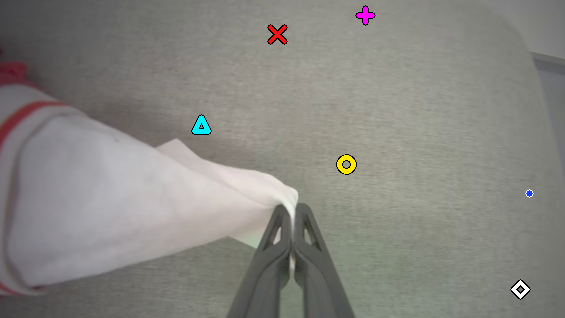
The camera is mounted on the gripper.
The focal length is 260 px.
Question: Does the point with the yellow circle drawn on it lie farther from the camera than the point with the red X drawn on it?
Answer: no

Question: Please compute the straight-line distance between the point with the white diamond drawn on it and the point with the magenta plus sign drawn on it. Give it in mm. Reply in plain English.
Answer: ~246 mm

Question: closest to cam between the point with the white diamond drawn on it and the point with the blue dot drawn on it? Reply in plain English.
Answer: The nearer one is the point with the white diamond drawn on it.

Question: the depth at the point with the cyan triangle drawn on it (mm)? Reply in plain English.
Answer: Approximately 178 mm.

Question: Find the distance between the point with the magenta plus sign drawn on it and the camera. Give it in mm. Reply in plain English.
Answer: Close to 231 mm.

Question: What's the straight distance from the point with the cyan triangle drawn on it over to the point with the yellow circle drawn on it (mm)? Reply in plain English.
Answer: It comes to 103 mm.

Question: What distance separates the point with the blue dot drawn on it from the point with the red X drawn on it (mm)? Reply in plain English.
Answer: I get 237 mm.

